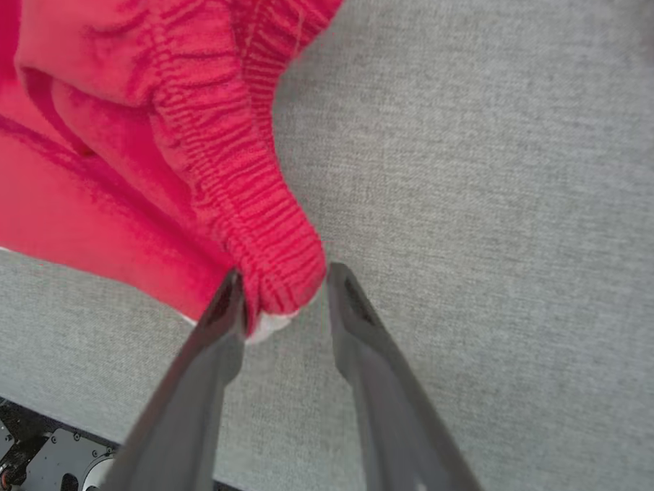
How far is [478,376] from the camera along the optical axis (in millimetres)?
125

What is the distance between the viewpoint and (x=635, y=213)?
0.389ft

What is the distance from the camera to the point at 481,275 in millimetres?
123

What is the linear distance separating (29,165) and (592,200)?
199 mm

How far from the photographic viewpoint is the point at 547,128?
11.9 centimetres

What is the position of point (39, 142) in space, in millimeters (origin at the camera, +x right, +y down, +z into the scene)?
(-115, -41, 126)

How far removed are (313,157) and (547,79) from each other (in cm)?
7.6

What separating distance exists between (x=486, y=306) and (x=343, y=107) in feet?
0.27

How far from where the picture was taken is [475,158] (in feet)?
0.40

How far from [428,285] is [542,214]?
4.1 cm

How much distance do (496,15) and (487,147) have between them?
43 mm

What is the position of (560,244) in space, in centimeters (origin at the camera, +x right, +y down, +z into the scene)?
(7.2, 0.0, 12.0)

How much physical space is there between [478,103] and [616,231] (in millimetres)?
57

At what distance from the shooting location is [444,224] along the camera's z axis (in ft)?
0.40

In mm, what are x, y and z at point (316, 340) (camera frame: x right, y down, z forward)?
(-4, 34, 128)

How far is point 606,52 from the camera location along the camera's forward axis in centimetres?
11.8

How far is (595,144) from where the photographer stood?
0.389 feet

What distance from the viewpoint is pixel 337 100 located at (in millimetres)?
123
